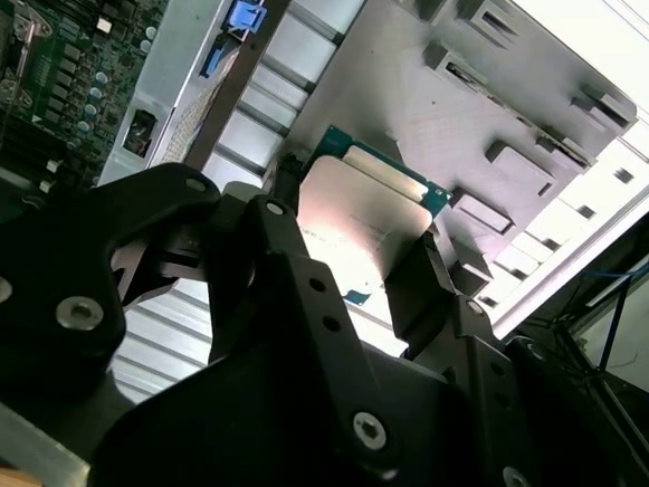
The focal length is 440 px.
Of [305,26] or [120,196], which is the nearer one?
[120,196]

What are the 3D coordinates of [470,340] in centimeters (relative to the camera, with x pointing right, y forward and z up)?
(3.4, 10.3, -2.2)

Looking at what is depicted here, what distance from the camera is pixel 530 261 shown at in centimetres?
41.5

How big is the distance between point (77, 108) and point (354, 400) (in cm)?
33.3

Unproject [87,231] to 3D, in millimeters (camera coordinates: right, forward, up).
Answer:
(-44, 80, 2)

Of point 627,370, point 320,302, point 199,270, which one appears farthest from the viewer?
point 627,370

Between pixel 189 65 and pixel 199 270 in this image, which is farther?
pixel 189 65

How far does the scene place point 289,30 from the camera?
311 millimetres

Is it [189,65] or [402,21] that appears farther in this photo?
[402,21]

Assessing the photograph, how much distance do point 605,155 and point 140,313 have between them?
448 millimetres

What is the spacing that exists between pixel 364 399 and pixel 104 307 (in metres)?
0.043

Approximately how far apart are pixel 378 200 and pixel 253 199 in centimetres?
4.8

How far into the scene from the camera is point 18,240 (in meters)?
0.071

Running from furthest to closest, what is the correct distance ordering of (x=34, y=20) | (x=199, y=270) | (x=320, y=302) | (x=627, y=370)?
(x=627, y=370), (x=34, y=20), (x=199, y=270), (x=320, y=302)

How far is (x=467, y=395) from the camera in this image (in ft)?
0.282

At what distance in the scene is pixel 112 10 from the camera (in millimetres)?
271

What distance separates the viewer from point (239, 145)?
355 millimetres

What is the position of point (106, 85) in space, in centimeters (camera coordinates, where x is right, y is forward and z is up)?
(-15.5, 30.8, 11.2)

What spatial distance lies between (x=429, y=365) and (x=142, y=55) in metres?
0.289

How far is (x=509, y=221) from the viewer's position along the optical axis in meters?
0.375

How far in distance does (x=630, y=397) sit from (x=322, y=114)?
1754 mm

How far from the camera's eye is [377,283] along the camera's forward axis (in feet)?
0.503

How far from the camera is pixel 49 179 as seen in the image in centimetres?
33.3
